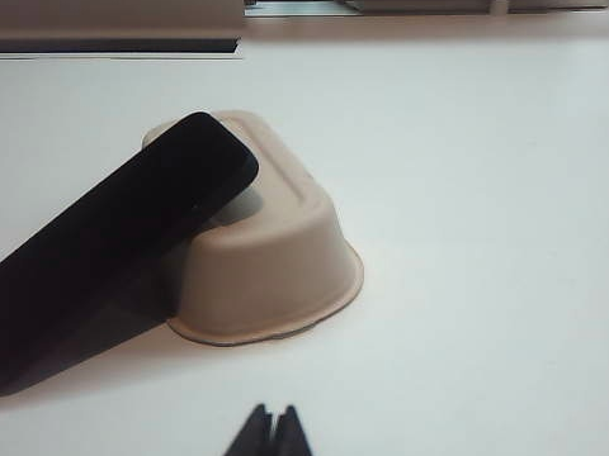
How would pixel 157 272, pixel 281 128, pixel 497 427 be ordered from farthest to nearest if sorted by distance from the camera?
pixel 281 128 > pixel 157 272 > pixel 497 427

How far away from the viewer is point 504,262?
1.098ft

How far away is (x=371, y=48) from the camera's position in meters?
0.638

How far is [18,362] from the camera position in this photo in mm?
270

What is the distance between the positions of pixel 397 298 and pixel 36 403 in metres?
0.182

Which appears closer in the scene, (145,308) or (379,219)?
(145,308)

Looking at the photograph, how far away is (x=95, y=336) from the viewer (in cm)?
30.2

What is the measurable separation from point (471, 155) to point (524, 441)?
0.246 metres

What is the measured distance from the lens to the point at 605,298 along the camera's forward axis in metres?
0.308

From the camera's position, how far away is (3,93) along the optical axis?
0.564 meters

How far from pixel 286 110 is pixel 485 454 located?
1.146 feet

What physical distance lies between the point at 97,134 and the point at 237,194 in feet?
0.827

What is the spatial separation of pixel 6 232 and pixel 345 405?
0.824 feet

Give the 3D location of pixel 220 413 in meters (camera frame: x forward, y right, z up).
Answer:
(0.261, -0.037, -0.082)

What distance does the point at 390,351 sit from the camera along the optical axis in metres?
0.285

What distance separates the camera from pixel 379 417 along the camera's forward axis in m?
0.256

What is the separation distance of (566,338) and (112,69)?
20.25 inches

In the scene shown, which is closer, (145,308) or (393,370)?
(393,370)

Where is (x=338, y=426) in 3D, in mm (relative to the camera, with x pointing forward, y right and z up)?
(253, 15, -86)

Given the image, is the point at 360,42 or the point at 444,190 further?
the point at 360,42

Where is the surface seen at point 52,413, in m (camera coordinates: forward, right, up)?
(0.266, -0.111, -0.082)

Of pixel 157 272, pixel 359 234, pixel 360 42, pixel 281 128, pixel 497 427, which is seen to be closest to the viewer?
pixel 497 427

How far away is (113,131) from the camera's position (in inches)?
19.30
